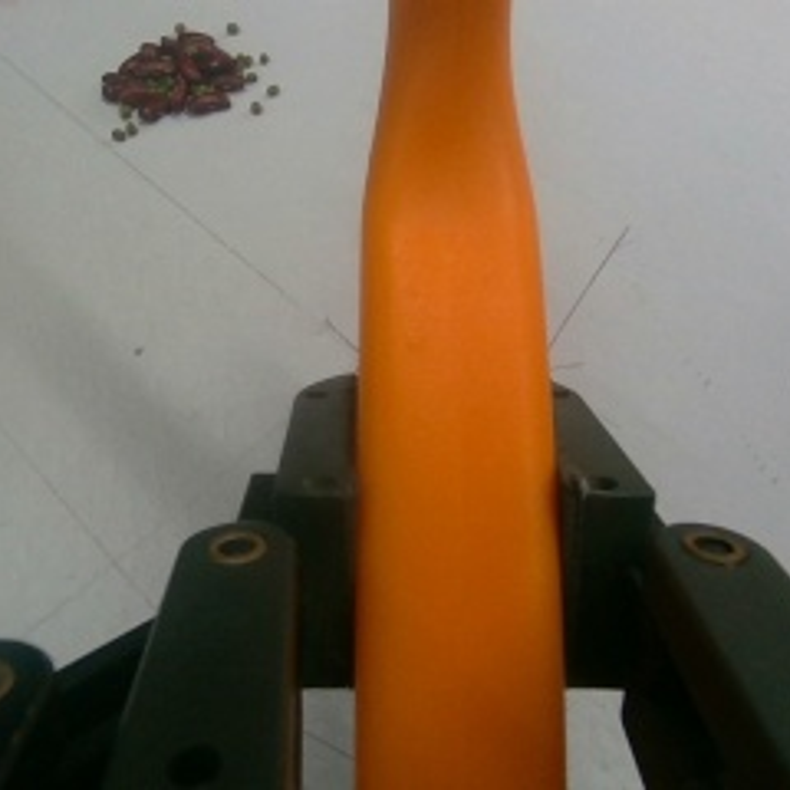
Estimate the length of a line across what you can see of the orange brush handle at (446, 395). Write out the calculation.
Physical size ≈ 2.3 cm
Opposite edges: (357, 395), (551, 395)
Size in the image = 551 - 357 = 194 px
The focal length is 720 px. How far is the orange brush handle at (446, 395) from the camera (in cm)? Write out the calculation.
Depth = focal length · physical size / size in the image = 720 · 2.3 / 194 = 8.5 cm
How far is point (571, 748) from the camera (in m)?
0.170
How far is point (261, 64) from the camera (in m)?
0.293
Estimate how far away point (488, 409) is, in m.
0.084
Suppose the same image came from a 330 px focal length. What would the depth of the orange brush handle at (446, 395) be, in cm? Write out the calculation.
Depth = focal length · physical size / size in the image = 330 · 2.3 / 194 = 3.9 cm
